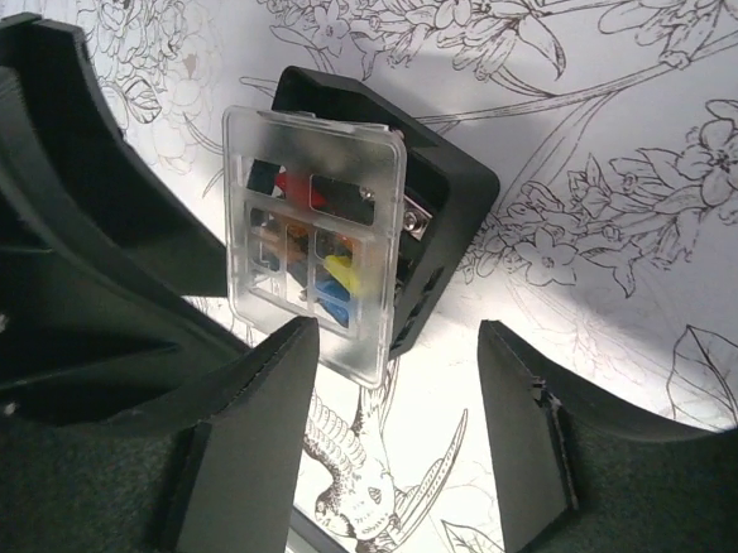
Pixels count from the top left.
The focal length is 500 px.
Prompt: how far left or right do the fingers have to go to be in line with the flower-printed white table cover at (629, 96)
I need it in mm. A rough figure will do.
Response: Right: 71 millimeters.

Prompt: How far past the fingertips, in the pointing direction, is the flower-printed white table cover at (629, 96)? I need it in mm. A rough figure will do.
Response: 49 millimeters.

